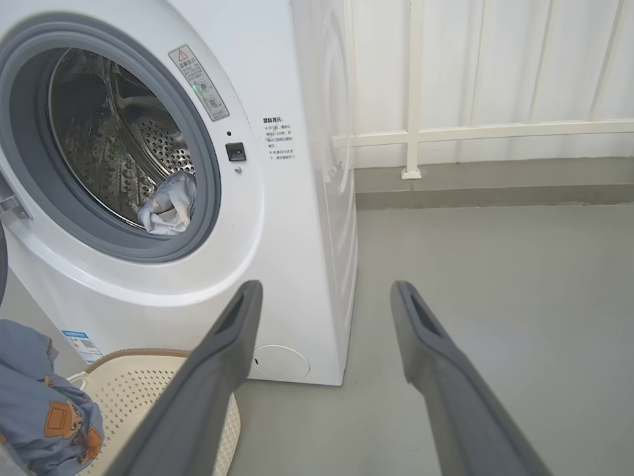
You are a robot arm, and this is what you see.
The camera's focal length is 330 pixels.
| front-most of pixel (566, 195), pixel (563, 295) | pixel (563, 295) |
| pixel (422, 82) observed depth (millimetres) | 1012 |
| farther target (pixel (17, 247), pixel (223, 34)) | pixel (17, 247) |
